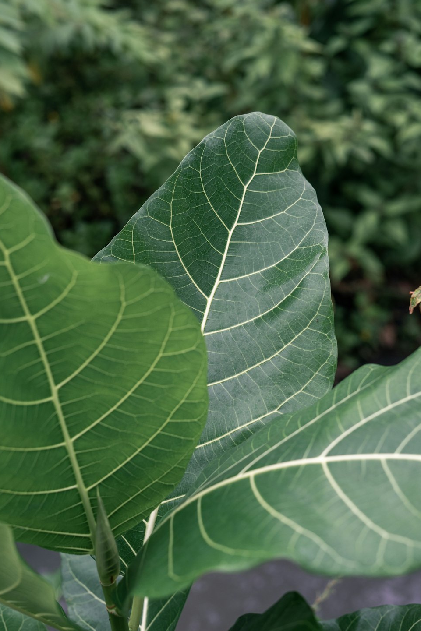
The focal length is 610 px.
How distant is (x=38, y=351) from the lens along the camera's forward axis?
0.28 m

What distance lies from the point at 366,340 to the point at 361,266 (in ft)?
1.21

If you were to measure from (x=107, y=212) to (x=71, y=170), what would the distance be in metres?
0.26

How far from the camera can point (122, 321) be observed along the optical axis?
280 millimetres

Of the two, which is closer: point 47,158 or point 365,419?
point 365,419

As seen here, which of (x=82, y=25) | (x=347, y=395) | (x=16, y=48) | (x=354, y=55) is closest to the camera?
(x=347, y=395)

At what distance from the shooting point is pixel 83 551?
1.19 feet

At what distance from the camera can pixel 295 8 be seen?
3.22 m

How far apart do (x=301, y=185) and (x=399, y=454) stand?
0.77 ft

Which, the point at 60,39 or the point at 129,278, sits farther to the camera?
the point at 60,39

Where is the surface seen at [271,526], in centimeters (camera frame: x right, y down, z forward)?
(3, 9, 27)

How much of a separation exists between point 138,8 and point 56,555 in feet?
9.56

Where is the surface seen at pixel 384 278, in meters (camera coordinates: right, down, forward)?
(0.92, -0.19, 3.20)

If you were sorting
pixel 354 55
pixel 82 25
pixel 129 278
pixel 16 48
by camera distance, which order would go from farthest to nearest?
pixel 354 55, pixel 82 25, pixel 16 48, pixel 129 278

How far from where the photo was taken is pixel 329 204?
10.2ft

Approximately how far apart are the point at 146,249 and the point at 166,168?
95.7 inches

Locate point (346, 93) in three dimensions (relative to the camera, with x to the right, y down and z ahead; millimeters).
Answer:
(699, -1137, 3119)

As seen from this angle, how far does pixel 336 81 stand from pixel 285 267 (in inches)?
117

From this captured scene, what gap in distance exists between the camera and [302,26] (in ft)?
10.4

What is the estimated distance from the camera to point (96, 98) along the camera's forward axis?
125 inches

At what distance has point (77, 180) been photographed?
3059 millimetres

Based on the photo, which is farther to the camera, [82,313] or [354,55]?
[354,55]

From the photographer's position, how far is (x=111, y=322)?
0.92ft
